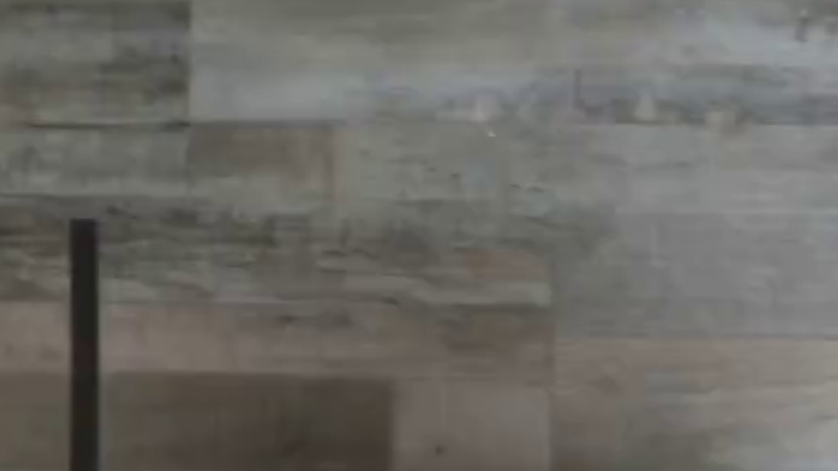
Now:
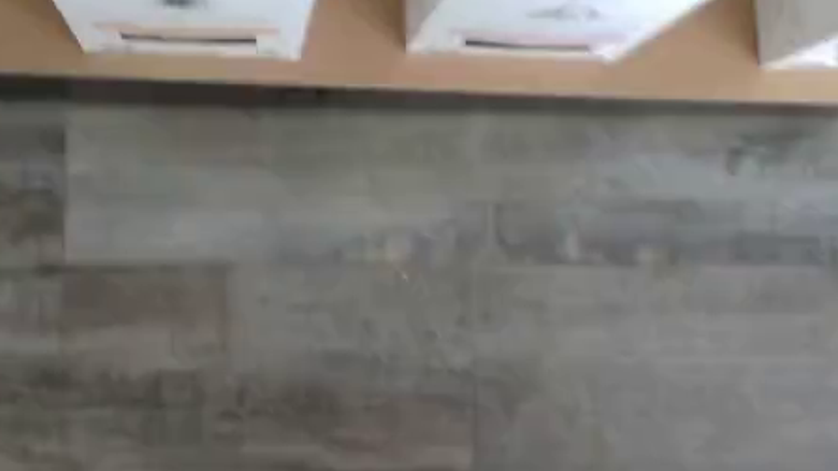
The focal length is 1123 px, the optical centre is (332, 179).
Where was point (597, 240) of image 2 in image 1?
[671, 102]
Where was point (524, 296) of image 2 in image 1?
[600, 152]
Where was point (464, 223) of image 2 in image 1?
[546, 86]
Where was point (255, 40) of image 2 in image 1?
out of view
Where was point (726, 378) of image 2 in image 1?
[788, 227]
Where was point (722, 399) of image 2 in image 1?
[783, 246]
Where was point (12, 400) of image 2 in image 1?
[148, 237]
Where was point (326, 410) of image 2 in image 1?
[419, 250]
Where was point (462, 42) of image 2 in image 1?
out of view
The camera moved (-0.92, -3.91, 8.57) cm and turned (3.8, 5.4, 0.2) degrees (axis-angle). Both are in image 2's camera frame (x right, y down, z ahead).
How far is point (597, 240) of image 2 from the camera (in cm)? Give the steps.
Match in image 1: (671, 102)
Lens distortion: small
Without the rotation = (671, 102) rotated by (-3.8, -5.4, -0.2) degrees = (558, 177)
Shift in y = 177 − 240 = -63 px
Pixels from centre = 177 − 179 = -2 px
Depth = (focal length × move down − pixels from centre × move ahead) ÷ shift = (1123 × (-3.91) − (-2) × 8.57) ÷ (-63) = (-4390.93 − (-17.14)) ÷ (-63) = -4373.79 ÷ (-63) = 69.4 cm
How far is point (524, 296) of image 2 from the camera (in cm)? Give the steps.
Match in image 1: (600, 152)
Lens distortion: small
Without the rotation = (600, 152) rotated by (-3.8, -5.4, -0.2) degrees = (490, 226)
Shift in y = 226 − 296 = -70 px
Pixels from centre = 226 − 179 = 47 px
Depth = (focal length × move down − pixels from centre × move ahead) ÷ shift = (1123 × (-3.91) − 47 × 8.57) ÷ (-70) = (-4390.93 − 402.79) ÷ (-70) = -4793.72 ÷ (-70) = 68.5 cm
